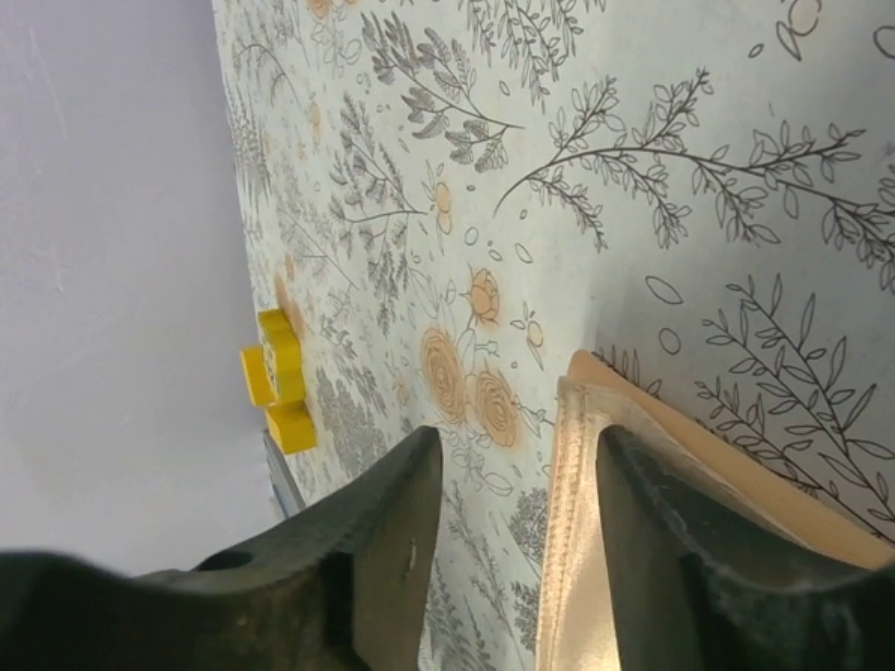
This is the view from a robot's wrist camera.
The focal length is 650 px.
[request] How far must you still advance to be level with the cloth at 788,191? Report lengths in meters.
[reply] ~0.010 m
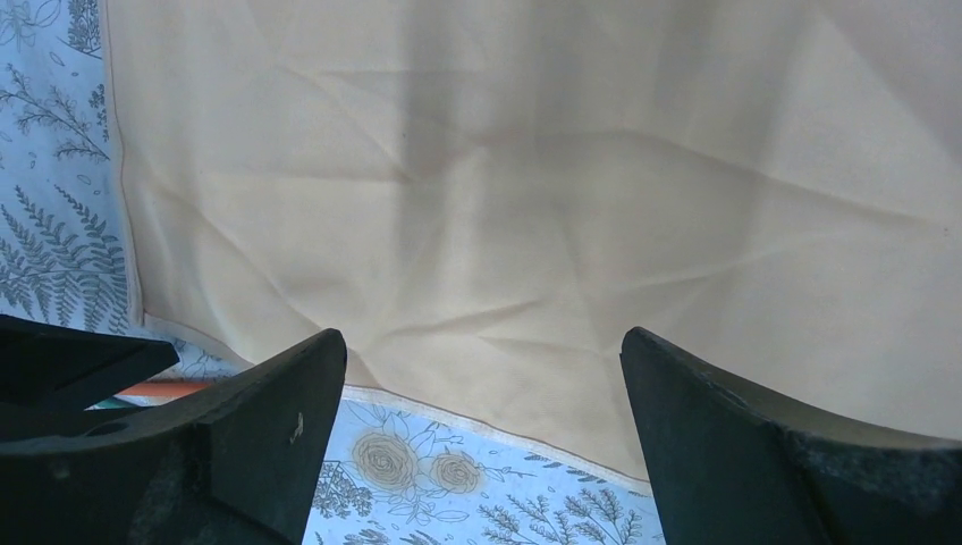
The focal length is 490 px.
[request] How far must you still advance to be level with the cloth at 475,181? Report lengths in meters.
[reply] ~0.087 m
